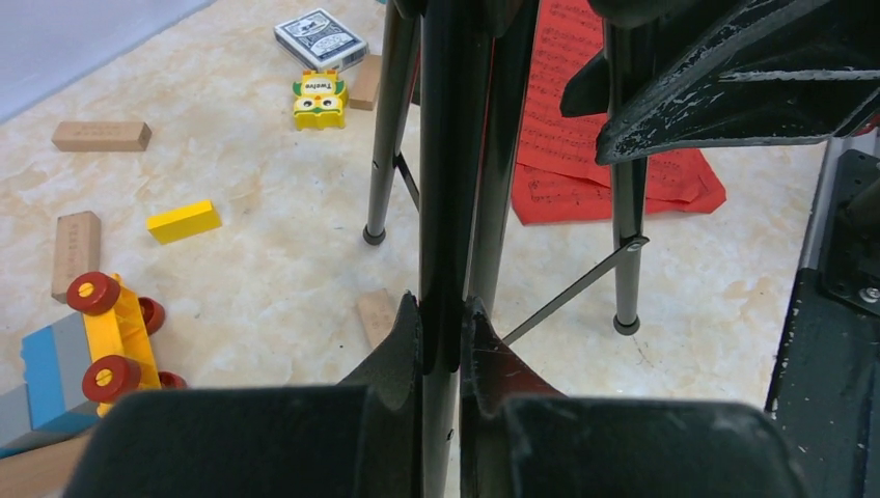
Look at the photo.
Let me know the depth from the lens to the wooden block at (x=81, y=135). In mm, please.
It's about 408 mm away.
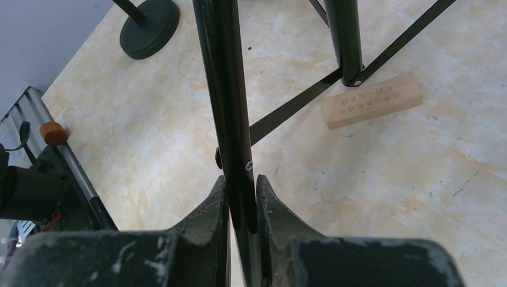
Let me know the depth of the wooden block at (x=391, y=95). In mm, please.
It's about 207 mm away.
